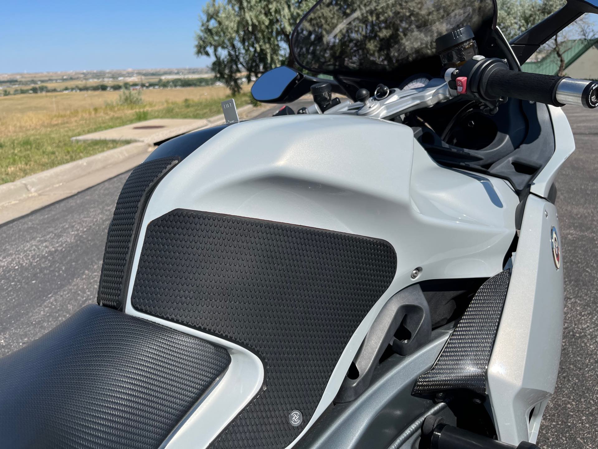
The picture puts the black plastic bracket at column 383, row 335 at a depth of 100.3 centimetres.
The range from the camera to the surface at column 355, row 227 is 93.8 centimetres.
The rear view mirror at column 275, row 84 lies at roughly 146.8 centimetres from the camera.
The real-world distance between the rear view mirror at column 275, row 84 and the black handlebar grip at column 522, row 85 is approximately 60.5 centimetres.
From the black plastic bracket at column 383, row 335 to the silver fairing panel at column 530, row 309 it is 23.8 centimetres.
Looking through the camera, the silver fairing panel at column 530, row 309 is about 106.9 centimetres away.
